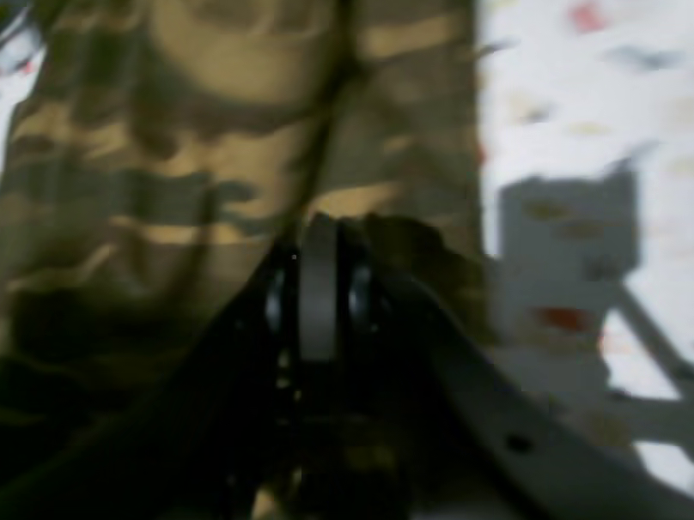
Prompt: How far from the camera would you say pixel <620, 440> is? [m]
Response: 0.16 m.

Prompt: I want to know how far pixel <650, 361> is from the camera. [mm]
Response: 160 mm.

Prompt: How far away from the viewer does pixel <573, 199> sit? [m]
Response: 0.17 m.

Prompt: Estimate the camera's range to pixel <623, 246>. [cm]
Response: 17 cm.

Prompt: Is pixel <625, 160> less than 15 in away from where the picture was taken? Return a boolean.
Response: True

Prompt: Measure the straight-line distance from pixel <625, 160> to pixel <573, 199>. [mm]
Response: 22 mm.

